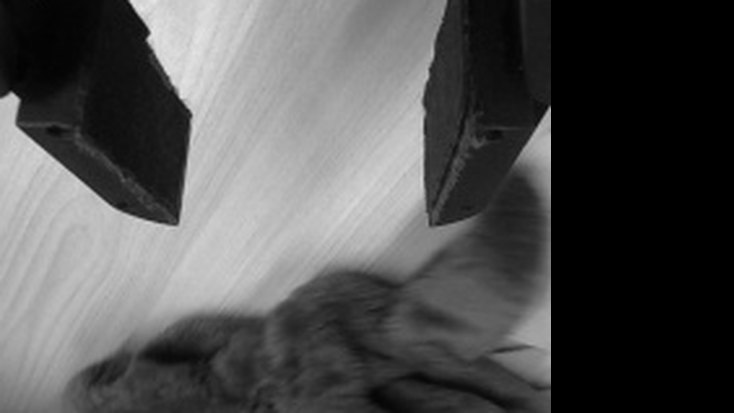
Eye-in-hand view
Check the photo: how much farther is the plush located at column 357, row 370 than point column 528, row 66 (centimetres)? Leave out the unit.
11
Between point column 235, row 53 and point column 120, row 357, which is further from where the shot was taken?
point column 120, row 357
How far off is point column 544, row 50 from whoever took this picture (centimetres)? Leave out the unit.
6
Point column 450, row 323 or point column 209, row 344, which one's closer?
point column 450, row 323
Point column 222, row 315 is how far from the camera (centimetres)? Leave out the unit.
21
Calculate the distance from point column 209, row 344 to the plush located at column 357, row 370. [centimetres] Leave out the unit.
6
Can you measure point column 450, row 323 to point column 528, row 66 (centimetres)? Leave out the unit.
12
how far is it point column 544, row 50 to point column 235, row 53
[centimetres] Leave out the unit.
11
